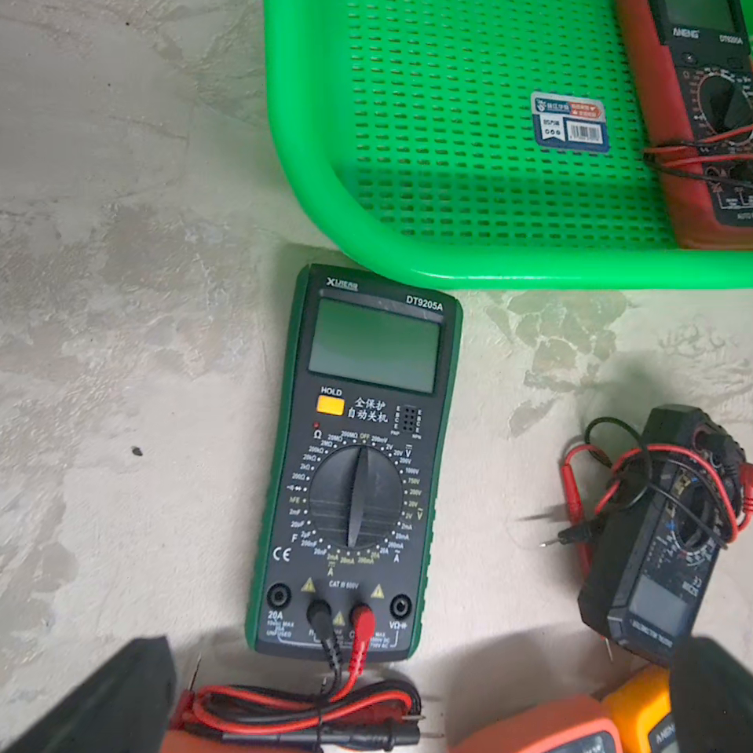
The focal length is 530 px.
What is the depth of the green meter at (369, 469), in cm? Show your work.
True span: about 7.6 cm
Opposite edges: (274, 456), (436, 479)
Span in the image = sqrt((436 - 274)^2 + (479 - 456)^2) = 164 px
Depth = focal length * true span / span in the image = 530 * 7.6 / 164 = 24.6 cm
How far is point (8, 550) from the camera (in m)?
0.220
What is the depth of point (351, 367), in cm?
25.2
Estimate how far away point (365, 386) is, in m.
0.252
